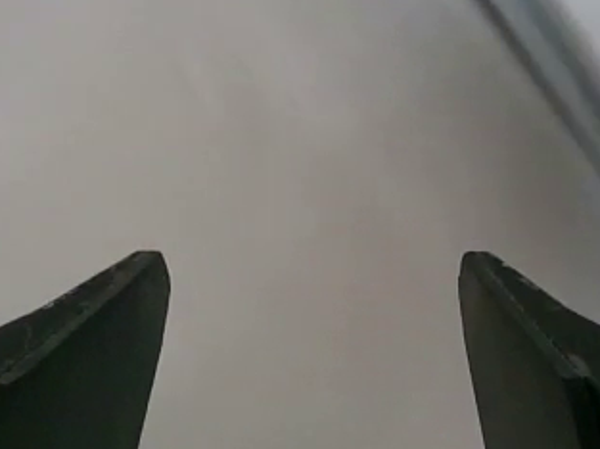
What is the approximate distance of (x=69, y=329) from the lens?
0.344 ft

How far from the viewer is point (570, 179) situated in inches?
13.16

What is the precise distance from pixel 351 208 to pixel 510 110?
4.26 inches

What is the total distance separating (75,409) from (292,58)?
7.23 inches

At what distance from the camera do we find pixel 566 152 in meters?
0.33

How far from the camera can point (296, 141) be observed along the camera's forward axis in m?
0.26

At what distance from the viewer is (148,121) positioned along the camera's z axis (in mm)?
226

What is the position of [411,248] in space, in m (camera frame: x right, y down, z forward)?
(0.041, 0.009, 0.275)

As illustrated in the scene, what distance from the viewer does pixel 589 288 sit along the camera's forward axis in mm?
326

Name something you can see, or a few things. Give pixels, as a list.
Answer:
- side wall (20, 2)

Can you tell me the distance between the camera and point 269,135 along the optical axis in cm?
25.1

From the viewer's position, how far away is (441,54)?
0.31 meters

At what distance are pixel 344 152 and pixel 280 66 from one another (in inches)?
1.49

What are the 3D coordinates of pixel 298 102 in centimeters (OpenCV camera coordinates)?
(-0.1, -4.3, 26.1)

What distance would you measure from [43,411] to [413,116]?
0.732ft
